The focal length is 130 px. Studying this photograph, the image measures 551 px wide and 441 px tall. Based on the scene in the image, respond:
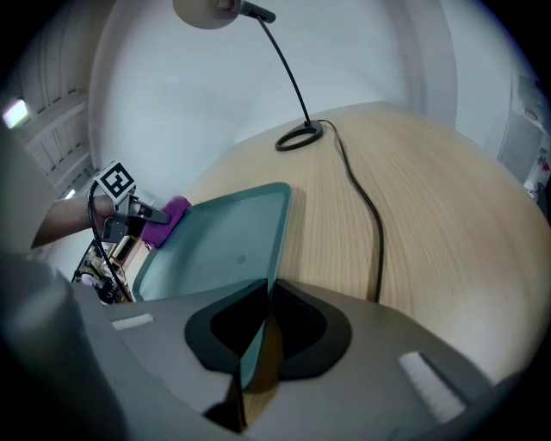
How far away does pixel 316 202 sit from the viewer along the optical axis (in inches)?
5.91

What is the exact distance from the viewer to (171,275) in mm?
164

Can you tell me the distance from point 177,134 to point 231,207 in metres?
1.210

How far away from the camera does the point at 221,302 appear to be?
66mm

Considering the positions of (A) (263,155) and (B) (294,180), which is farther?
(A) (263,155)

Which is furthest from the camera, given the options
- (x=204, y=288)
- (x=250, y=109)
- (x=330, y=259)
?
(x=250, y=109)

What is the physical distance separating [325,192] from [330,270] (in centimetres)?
9.8

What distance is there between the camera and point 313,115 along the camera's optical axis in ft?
1.792

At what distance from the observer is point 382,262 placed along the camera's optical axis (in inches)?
3.09

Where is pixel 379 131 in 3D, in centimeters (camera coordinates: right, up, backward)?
(22.5, 19.4, -20.6)

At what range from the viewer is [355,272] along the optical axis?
0.084m

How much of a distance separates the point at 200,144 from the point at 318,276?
4.037 ft

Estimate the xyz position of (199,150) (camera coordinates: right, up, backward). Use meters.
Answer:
(-0.653, 0.592, -0.933)

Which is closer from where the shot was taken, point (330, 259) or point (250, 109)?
point (330, 259)

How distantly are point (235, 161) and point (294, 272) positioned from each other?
1.614ft

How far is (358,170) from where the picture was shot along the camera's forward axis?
155mm

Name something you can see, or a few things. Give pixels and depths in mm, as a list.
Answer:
- cloth (170, 213): 275 mm

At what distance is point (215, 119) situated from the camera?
0.731 metres
